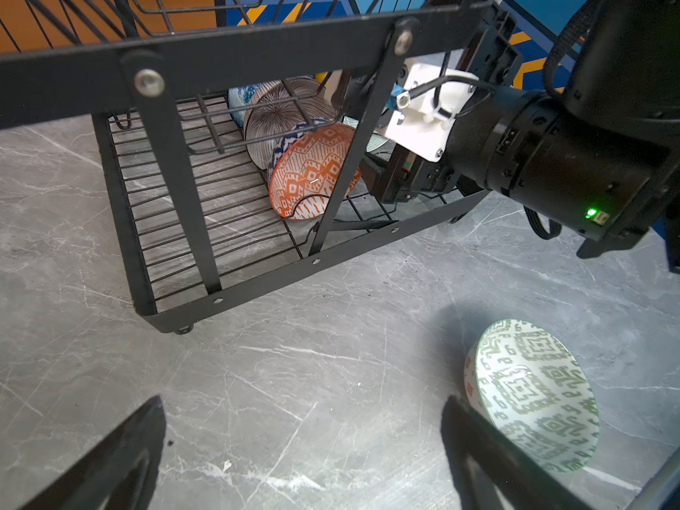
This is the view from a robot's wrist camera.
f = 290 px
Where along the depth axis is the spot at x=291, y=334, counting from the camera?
Approximately 29.6 centimetres

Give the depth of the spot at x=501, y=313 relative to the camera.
Approximately 38.1 centimetres

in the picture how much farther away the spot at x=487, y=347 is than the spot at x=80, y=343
Approximately 9.6 centimetres

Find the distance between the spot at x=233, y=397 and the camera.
Approximately 25.8 centimetres

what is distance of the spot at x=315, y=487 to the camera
Approximately 24.9 centimetres

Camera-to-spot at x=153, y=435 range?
Approximately 7.8 centimetres

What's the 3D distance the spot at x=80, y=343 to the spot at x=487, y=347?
Approximately 40.9 centimetres

